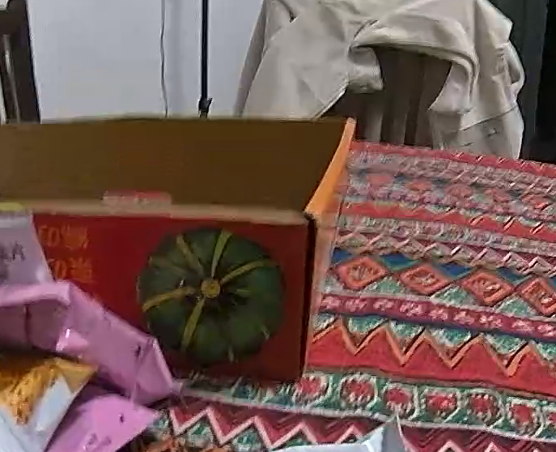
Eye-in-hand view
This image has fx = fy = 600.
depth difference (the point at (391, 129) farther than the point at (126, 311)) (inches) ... 37.3
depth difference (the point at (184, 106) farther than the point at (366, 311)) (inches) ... 61.7
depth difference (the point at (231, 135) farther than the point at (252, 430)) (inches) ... 8.7
